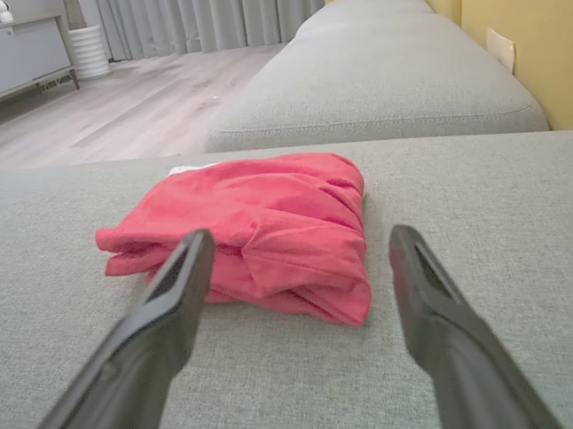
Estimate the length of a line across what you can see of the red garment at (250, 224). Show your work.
Physical span ~ 13.9 cm
Edge pixels: (137, 206), (365, 243)
Span in pixels = sqrt((365 - 137)**2 + (243 - 206)**2) = 231 px
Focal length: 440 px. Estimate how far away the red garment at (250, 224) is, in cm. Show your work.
Distance from the camera = focal length * physical span / span in pixels = 440 * 13.9 / 231 = 26.5 cm
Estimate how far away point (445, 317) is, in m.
0.08
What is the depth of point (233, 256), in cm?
22.7
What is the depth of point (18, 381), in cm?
23.7
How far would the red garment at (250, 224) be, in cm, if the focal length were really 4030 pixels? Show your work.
Distance from the camera = focal length * physical span / span in pixels = 4030 * 13.9 / 231 = 242.5 cm
